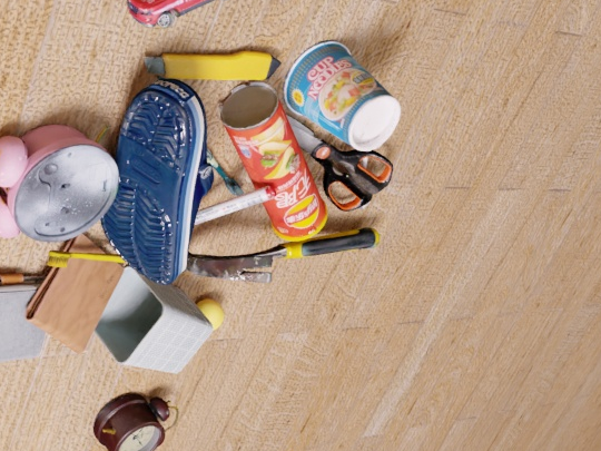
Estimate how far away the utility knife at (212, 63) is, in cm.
108.6
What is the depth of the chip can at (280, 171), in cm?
118.2
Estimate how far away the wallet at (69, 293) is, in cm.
114.5
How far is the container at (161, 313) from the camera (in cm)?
121.7
